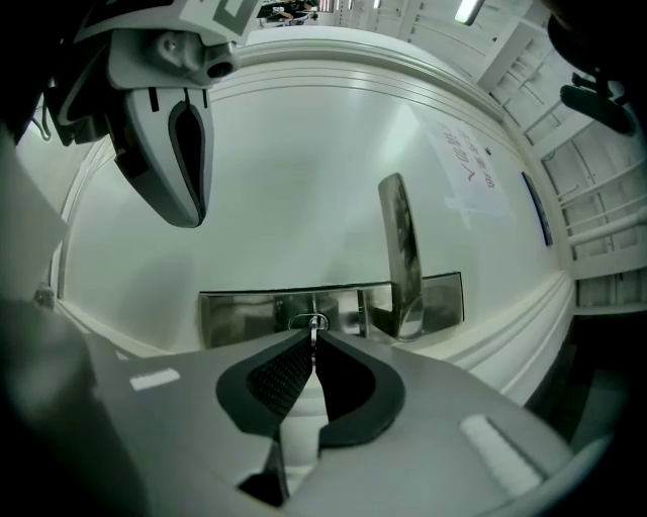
what depth is the spot at pixel [289, 360] at
Answer: The distance between the lens and the spot at pixel [289, 360] is 6.9 centimetres.
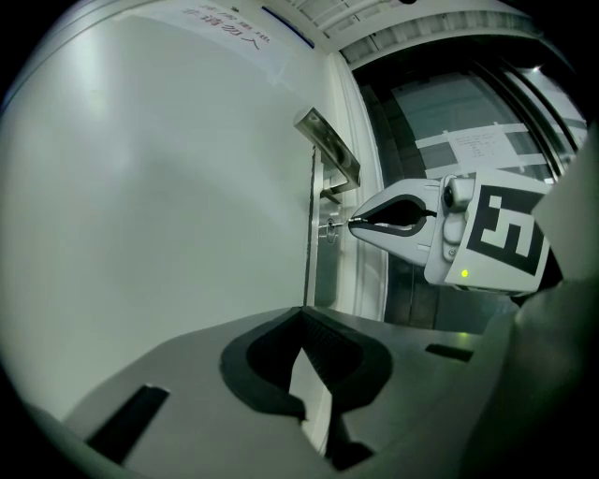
what depth is the spot at pixel [291, 206] at
Answer: The distance between the lens and the spot at pixel [291, 206] is 17.3 centimetres.
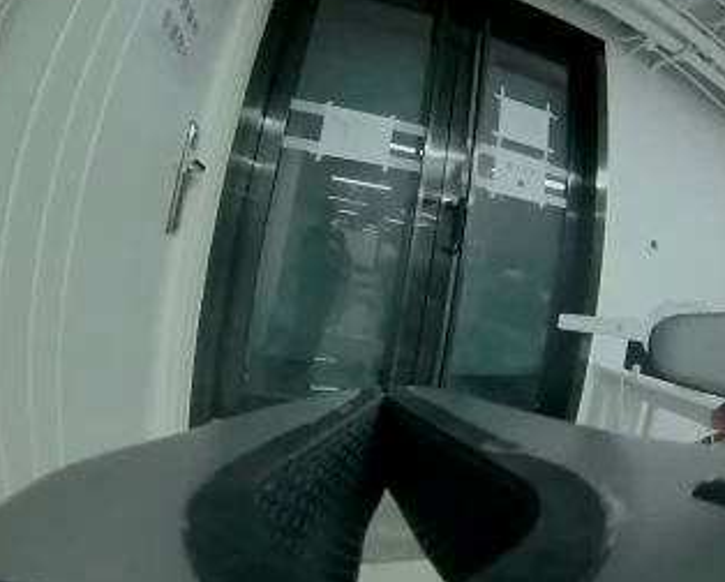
what depth is the spot at pixel [622, 102] at
Answer: The distance between the lens and the spot at pixel [622, 102] is 153.9 centimetres.
